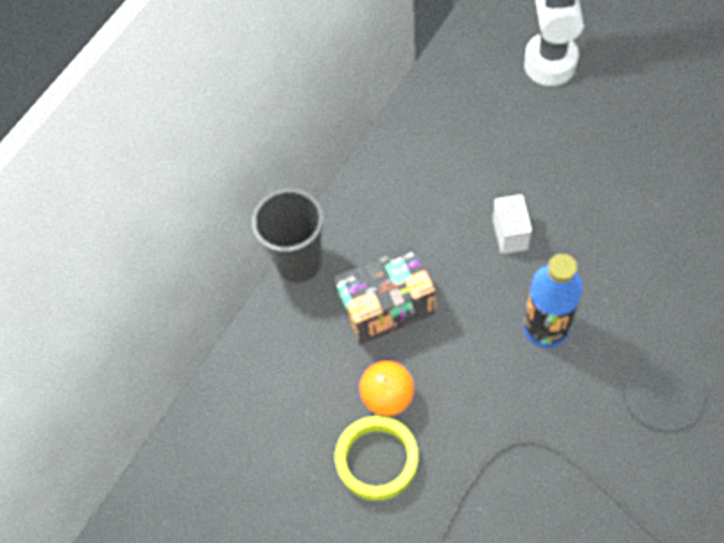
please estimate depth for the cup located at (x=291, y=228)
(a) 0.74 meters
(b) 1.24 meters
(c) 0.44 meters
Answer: b
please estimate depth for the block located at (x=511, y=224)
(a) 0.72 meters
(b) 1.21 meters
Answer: b
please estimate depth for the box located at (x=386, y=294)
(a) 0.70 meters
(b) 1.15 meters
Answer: b
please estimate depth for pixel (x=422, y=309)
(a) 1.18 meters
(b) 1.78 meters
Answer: a
